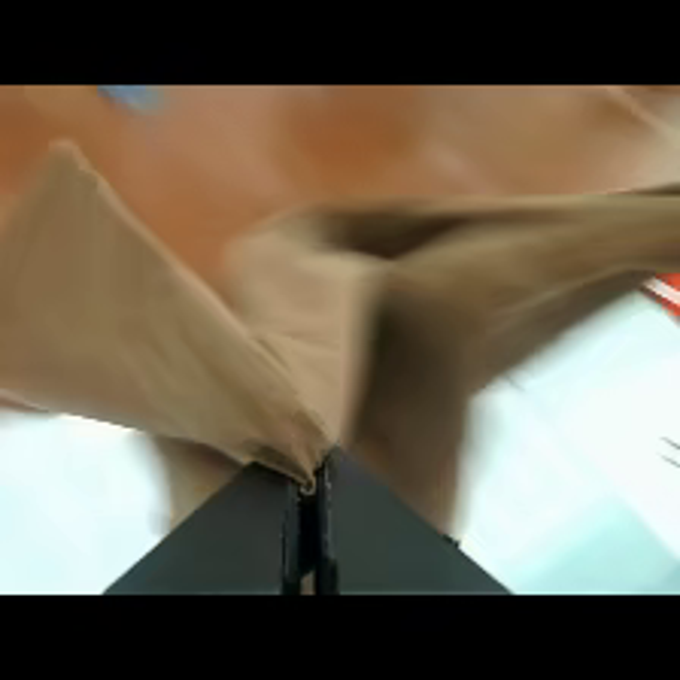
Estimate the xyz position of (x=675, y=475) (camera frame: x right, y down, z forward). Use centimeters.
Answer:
(46.6, 16.1, 94.8)

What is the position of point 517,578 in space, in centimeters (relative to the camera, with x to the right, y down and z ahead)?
(22.3, 25.2, 80.9)

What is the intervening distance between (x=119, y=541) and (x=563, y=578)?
19.36 inches

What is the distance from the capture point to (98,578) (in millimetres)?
669

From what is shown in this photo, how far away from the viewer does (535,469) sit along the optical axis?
35.77 inches

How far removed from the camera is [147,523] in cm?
71.7

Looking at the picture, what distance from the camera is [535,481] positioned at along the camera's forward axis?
2.950 feet

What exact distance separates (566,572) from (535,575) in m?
0.043

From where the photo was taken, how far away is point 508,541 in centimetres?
83.7

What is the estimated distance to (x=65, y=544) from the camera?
26.62 inches

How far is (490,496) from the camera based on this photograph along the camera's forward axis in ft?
2.863

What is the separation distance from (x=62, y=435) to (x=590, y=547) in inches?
24.21

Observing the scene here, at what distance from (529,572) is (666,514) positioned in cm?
23.0

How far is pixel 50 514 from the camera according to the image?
0.688 meters

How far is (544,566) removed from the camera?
83.0cm

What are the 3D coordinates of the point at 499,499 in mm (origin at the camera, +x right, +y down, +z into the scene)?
(218, 177, 872)

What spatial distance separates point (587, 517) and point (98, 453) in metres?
0.580
